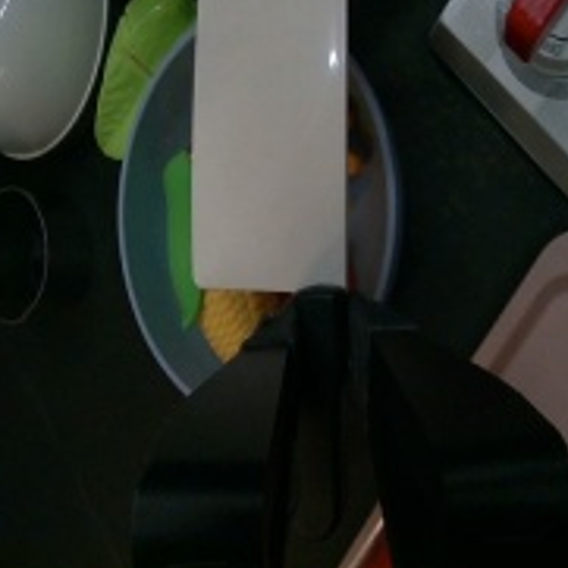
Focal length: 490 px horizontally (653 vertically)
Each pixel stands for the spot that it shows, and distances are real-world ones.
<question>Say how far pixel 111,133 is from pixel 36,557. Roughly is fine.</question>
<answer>Around 21 cm.</answer>
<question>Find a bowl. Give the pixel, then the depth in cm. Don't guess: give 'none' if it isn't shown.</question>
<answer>139,255, 23 cm</answer>
